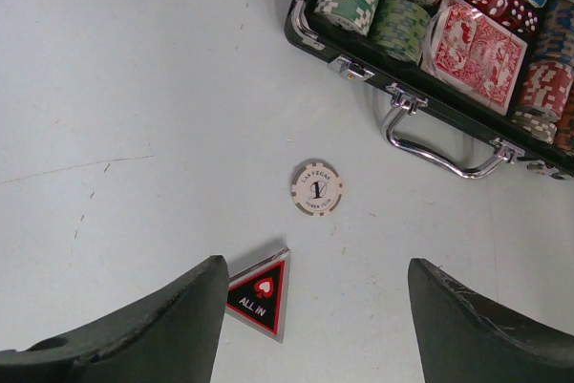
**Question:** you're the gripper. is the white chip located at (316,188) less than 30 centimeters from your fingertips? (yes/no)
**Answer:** yes

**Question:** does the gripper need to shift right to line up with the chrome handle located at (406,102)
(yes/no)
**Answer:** yes

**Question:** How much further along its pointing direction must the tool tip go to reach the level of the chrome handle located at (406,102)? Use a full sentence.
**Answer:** In the pointing direction, the distance still to close between the jaws and the chrome handle located at (406,102) is 0.171 meters.

